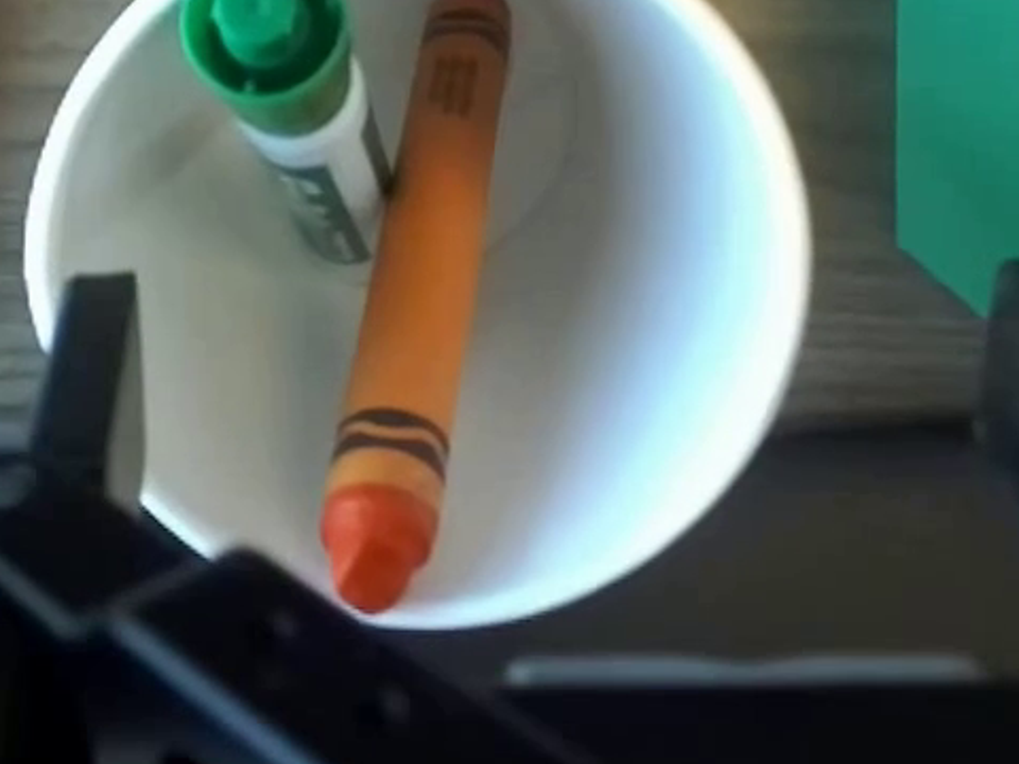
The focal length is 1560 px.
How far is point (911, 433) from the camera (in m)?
0.285
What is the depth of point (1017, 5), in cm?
21.8
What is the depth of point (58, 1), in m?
0.289
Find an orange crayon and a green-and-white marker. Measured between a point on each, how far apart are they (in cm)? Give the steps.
Orange crayon: pixel (381, 516), depth ≈ 18.2 cm
Green-and-white marker: pixel (266, 7), depth ≈ 16.3 cm
Offset across the image ≈ 5.9 cm
Depth offset = 18.2 − 16.3 = 1.9 cm
Straight-line distance = √(offset across the image² + depth offset²) = √(5.9² + 1.9²) = 6.2 cm
